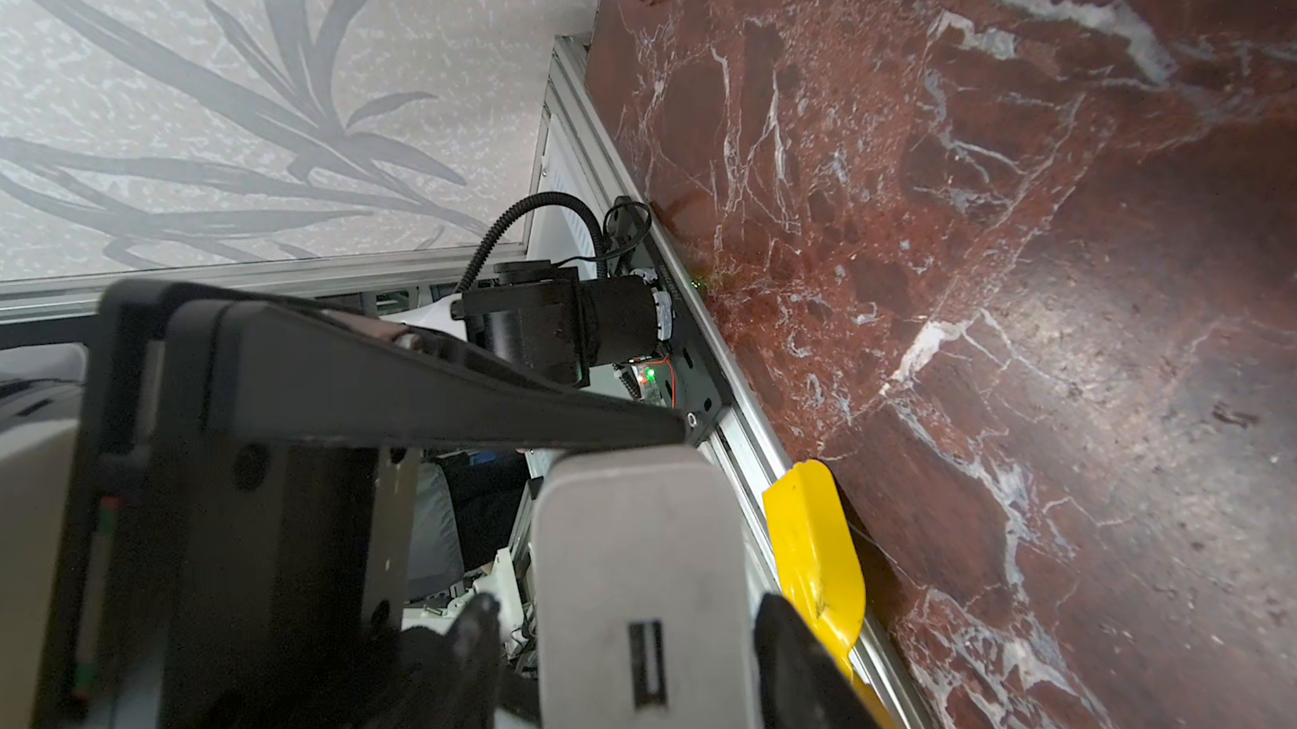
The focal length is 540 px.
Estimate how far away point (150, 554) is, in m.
0.085
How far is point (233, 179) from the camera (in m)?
0.566
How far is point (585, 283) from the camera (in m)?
0.409
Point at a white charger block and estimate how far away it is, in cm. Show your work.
Location: (648, 686)
Edges: (537, 628), (751, 611)
Size in pixels = sqrt((751 - 537)^2 + (628 - 611)^2) = 215 px
Physical size ≈ 3.1 cm
Depth = focal length * physical size / size in pixels = 540 * 3.1 / 215 = 7.8 cm
